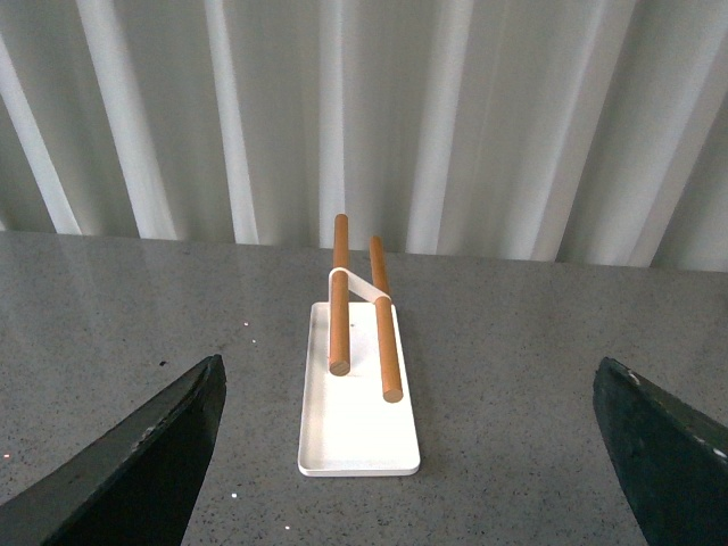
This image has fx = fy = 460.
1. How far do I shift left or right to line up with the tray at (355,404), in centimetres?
1.7 left
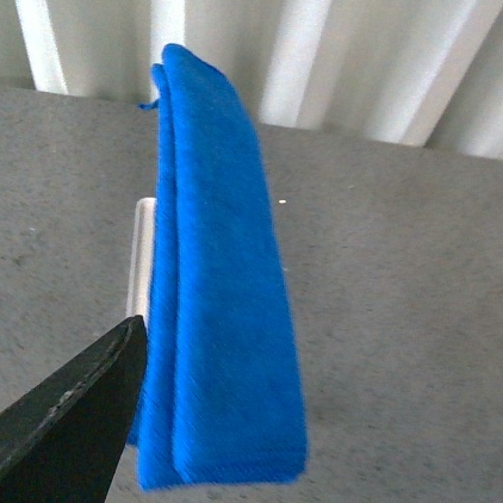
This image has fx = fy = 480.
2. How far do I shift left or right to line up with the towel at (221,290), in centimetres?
5.1 left
